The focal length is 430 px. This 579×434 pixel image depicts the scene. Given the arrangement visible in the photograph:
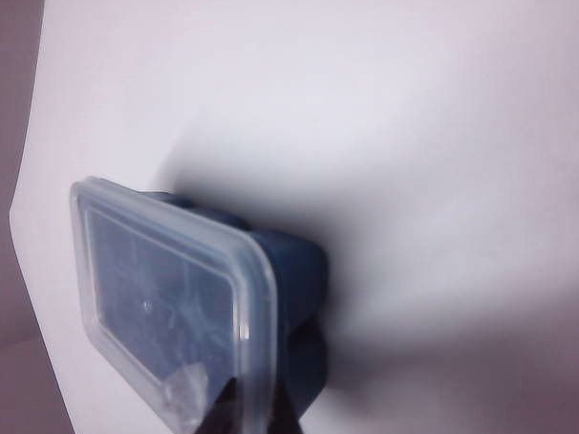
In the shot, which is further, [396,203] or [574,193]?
[396,203]

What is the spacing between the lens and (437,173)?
90 mm

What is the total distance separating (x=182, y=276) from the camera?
0.385 feet

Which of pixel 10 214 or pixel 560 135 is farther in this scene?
pixel 10 214

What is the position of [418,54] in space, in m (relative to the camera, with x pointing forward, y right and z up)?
(0.088, 0.026, 0.033)

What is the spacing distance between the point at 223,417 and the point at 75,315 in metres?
0.33

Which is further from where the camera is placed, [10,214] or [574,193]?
[10,214]

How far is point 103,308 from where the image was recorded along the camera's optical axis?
16.1cm

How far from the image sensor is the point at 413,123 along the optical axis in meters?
0.09

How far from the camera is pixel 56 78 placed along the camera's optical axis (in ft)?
0.86

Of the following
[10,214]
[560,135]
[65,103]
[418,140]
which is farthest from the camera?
[10,214]

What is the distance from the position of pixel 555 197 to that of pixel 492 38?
3.0 centimetres

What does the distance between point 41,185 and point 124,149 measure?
18.5 cm

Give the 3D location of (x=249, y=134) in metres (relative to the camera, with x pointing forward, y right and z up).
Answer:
(0.136, -0.012, 0.026)

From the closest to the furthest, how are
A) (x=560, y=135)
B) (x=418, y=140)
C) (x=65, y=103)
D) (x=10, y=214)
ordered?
(x=560, y=135) → (x=418, y=140) → (x=65, y=103) → (x=10, y=214)

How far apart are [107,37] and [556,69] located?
7.39 inches

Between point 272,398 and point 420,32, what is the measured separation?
8.0cm

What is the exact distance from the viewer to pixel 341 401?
131mm

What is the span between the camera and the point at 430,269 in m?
0.10

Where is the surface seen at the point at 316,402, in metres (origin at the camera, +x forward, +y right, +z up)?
(0.140, 0.009, -0.060)

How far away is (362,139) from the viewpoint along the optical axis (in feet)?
0.34

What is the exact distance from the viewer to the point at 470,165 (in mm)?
84

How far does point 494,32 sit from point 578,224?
3.6 cm
